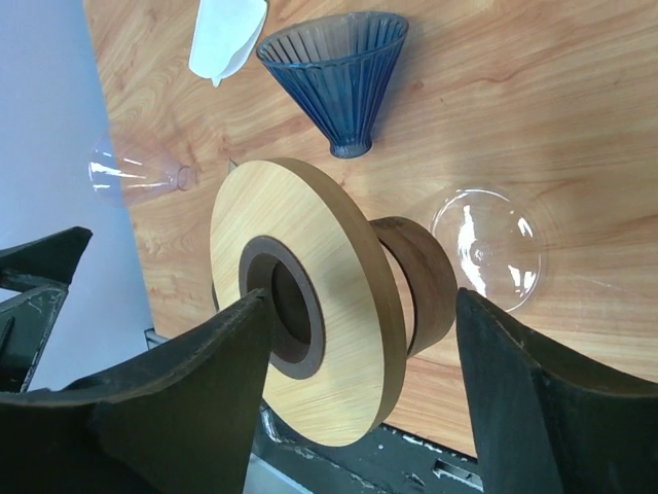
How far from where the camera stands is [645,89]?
0.610ft

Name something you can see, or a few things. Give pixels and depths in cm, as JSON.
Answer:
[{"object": "tipped wooden stand", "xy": [344, 340], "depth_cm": 15.3}]

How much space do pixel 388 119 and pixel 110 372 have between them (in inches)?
10.42

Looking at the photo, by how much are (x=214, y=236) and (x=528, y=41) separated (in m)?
0.189

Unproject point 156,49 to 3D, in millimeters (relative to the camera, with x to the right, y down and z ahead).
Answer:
(-223, -257, 591)

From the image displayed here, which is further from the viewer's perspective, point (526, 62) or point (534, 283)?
point (534, 283)

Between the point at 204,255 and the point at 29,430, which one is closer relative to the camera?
the point at 29,430

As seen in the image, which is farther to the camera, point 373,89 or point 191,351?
point 373,89

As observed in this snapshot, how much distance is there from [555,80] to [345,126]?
0.423 ft

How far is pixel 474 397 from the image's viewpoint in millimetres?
117

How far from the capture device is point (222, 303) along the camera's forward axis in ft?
0.744

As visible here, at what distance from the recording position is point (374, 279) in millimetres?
138

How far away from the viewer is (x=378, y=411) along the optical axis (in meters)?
0.149

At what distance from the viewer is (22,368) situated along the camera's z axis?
12.68 inches

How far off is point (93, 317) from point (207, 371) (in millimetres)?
852

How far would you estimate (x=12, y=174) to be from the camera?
0.764m

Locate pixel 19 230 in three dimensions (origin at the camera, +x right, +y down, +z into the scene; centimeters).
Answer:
(-51.1, -2.8, 76.8)

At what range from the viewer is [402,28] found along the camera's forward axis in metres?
0.263
